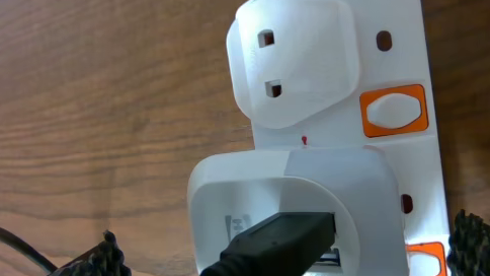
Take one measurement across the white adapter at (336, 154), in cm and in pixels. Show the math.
Real span ≈ 8.1 cm
Edge pixels: (194, 171), (437, 143)
Apparent span = √((437 − 194)² + (171 − 143)²) = 245 px
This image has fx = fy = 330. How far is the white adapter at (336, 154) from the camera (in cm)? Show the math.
Distance = focal length × real span ÷ apparent span = 330 × 8.1 ÷ 245 = 10.9 cm
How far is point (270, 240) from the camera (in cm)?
6.7
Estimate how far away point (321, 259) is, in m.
0.090
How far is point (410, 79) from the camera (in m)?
0.108
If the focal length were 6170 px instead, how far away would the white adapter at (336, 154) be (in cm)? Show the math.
Distance = focal length × real span ÷ apparent span = 6170 × 8.1 ÷ 245 = 204.0 cm
